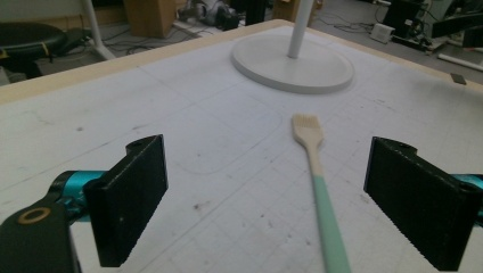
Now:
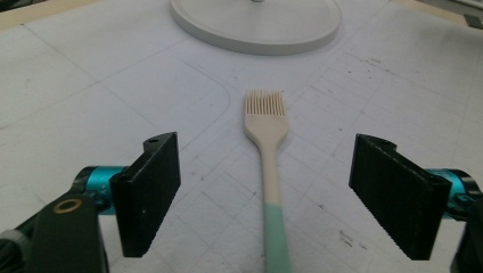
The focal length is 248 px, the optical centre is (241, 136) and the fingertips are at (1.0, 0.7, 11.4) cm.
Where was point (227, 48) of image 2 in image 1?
[274, 87]
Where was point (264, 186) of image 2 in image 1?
[311, 167]
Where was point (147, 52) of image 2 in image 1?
[222, 87]
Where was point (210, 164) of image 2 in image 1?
[275, 153]
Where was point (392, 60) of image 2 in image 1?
[393, 101]
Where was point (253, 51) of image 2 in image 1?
[293, 90]
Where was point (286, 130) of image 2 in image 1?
[321, 138]
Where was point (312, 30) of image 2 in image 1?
[334, 78]
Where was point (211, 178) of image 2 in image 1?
[276, 161]
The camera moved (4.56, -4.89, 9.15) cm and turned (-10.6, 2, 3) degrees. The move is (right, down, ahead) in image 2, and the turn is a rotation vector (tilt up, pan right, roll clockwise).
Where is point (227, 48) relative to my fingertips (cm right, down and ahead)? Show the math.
Match in image 1: (274, 87)
Lens distortion: small
Without the rotation = (274, 87) rotated by (10.6, -2, -3) degrees = (263, 36)
Parallax in x = 263 - 227 = 36 px
Pixels from centre = 263 - 241 = 22 px
Depth = (focal length * move right - pixels from centre * move ahead) / parallax = (248 * 4.56 - 22 * 9.15) / 36 = (1130.88 - 201.3) / 36 = 929.58 / 36 = 25.8 cm
Right of the camera = (x - centre x) * depth / focal length = (227 - 241) * 25.8 / 248 = -1.5 cm
Down from the camera = (y - centre y) * depth / focal length = (48 - 136) * 25.8 / 248 = -9.2 cm
From the fingertips = (right, down, depth) - fingertips = (-1.5, -9.2, 25.8) - (1.0, 0.7, 11.4) = (-2.5, -9.9, 14.4) cm
Would closing now pinch that exact spot? no
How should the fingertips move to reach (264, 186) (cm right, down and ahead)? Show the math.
Match in image 1: (311, 167)
Lens distortion: small
Without the rotation = (311, 167) rotated by (10.6, -2, -3) degrees = (302, 117)
Parallax in y = 117 - 186 = -69 px
Pixels from centre = 117 - 136 = -19 px
Depth = (focal length * move down - pixels from centre * move ahead) / parallax = (248 * (-4.89) - (-19) * 9.15) / (-69) = (-1212.72 - (-173.85)) / (-69) = -1038.87 / (-69) = 15.1 cm
Right of the camera = (x - centre x) * depth / focal length = (264 - 241) * 15.1 / 248 = 1.4 cm
Down from the camera = (y - centre y) * depth / focal length = (186 - 136) * 15.1 / 248 = 3.0 cm
From the fingertips = (right, down, depth) - fingertips = (1.4, 3.0, 15.1) - (1.0, 0.7, 11.4) = (0.4, 2.3, 3.7) cm
Would closing now pinch that exact spot? no
